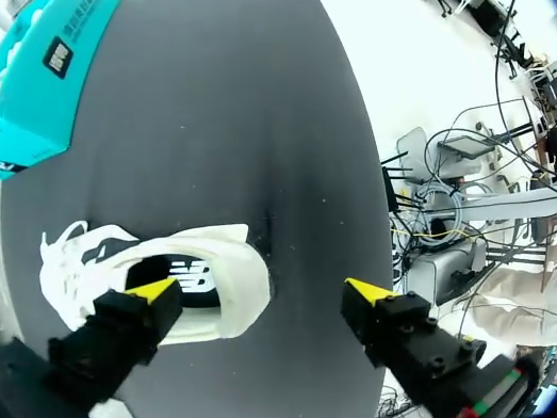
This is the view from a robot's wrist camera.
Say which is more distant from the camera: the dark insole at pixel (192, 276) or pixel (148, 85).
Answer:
Pixel (148, 85).
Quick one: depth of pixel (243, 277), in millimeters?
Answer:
131 mm.
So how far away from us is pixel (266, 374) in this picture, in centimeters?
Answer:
21.7 cm.
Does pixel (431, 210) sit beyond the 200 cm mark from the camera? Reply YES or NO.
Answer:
NO.
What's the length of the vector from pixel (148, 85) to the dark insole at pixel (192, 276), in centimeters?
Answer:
24.3 cm.
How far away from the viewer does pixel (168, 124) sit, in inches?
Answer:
8.8 in.
